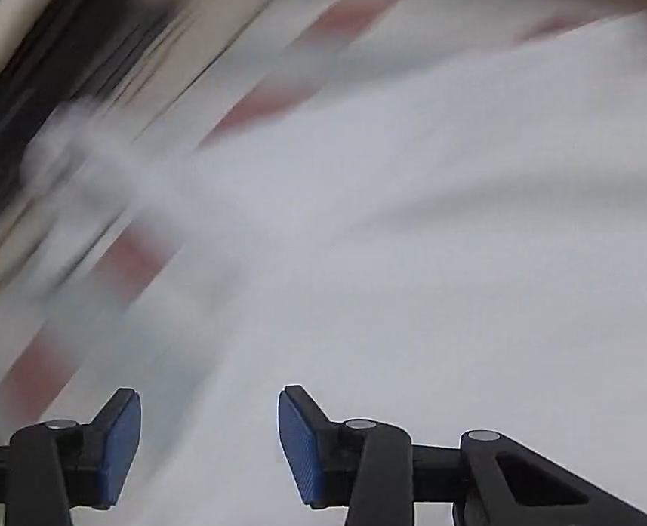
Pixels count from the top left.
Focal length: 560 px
Checking the spot at 485,372 against the spot at 632,30, the one with less depth is the spot at 485,372.
Looking at the spot at 305,133 and the spot at 240,284, the one further back is the spot at 305,133.
The spot at 25,157 is at a depth of 18.4 in.
Measured from the camera, the spot at 133,93 is 21.1 in away.
